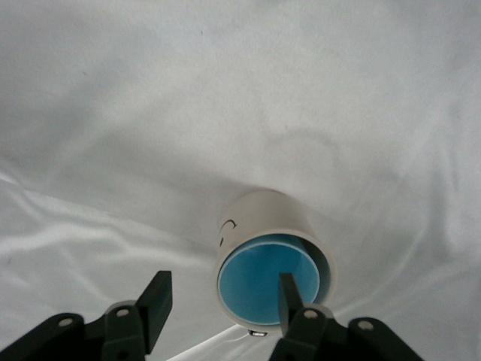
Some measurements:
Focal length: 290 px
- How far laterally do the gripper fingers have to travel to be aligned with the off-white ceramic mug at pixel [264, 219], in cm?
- 2.6 cm to the right
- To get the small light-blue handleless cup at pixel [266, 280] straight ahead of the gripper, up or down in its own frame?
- down
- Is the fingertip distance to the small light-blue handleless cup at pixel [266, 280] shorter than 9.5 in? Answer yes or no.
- yes
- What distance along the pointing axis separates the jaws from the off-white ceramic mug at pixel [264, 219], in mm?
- approximately 54 mm
